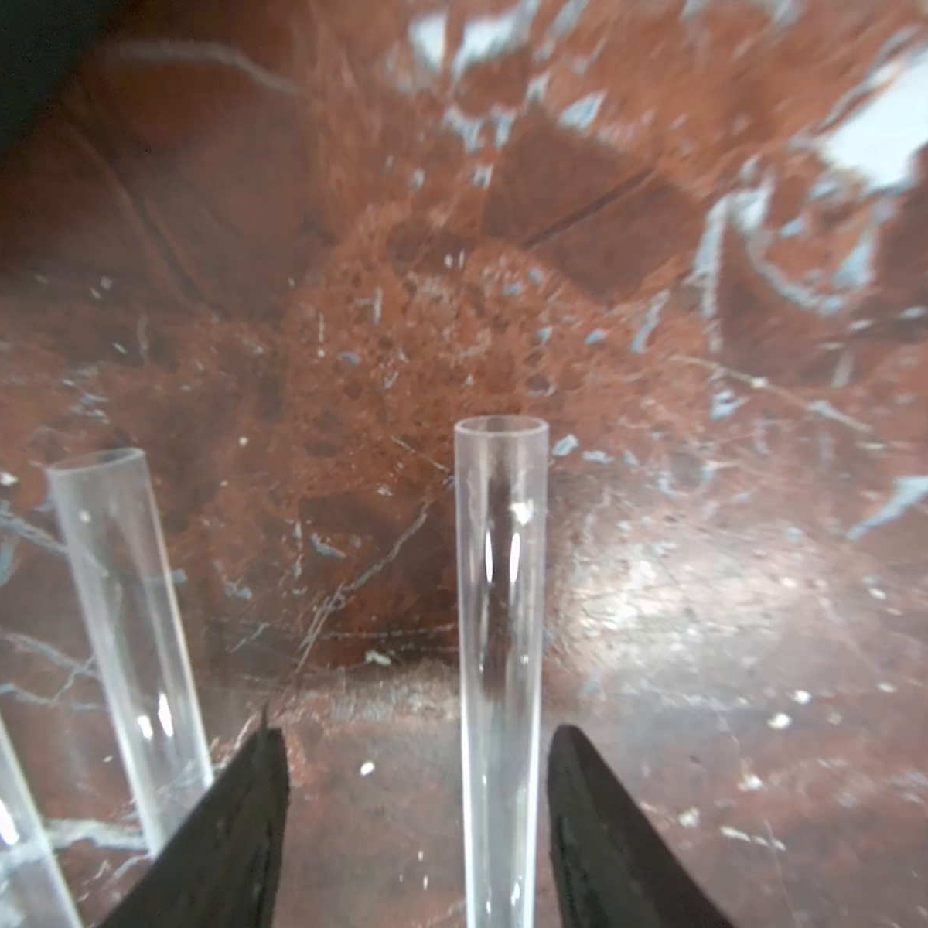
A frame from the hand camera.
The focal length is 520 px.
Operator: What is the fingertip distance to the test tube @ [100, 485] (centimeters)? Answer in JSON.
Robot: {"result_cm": 7.6}
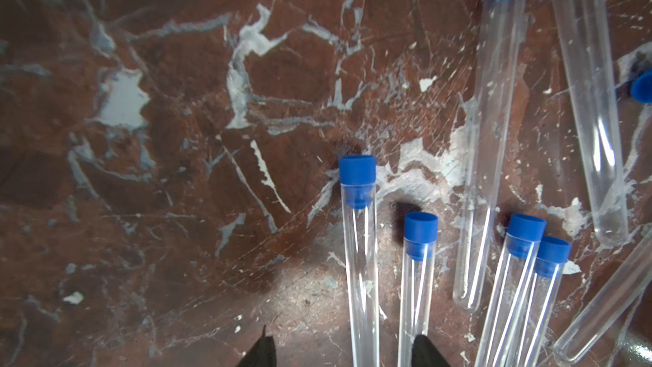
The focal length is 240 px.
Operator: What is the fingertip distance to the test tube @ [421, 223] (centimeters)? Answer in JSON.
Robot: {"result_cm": 5.9}
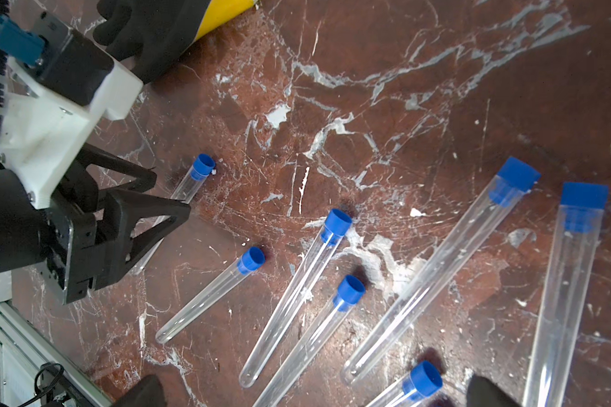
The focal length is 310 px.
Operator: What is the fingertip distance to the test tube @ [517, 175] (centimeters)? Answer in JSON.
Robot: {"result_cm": 12.6}
